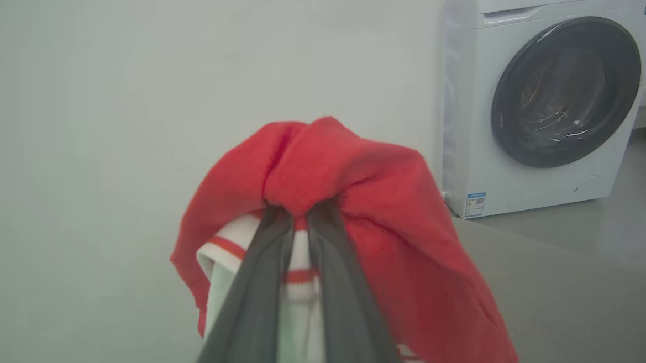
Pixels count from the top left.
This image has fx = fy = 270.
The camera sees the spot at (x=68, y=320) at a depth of 0.35 m.
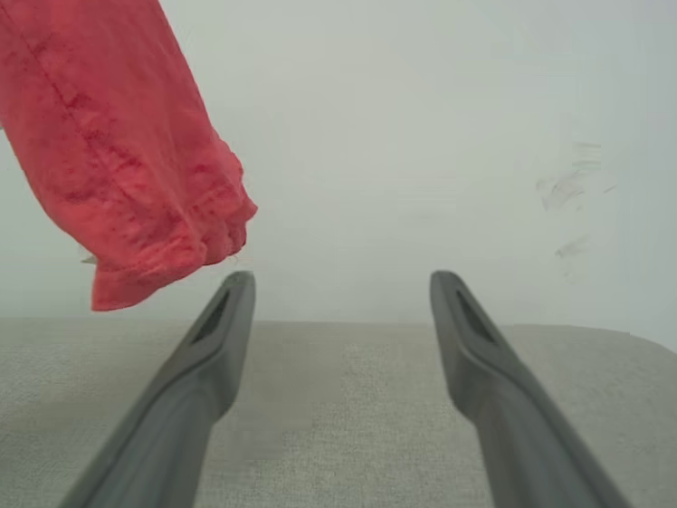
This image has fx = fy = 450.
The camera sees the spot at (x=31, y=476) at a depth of 0.27 m.
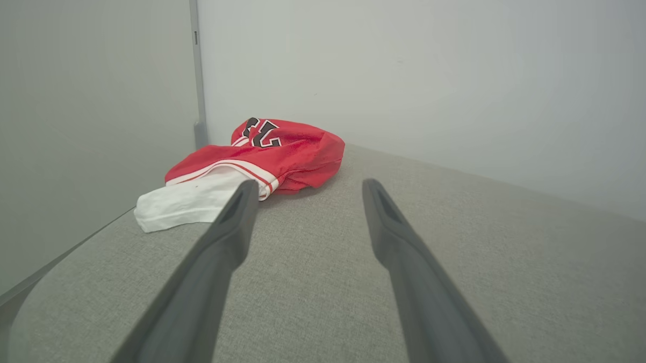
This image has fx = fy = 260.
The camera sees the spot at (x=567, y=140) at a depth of 0.58 m.
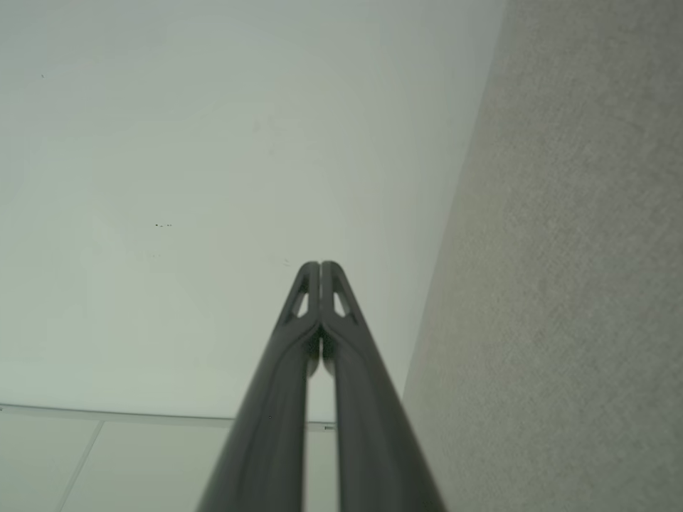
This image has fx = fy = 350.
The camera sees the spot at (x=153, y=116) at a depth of 0.55 m.
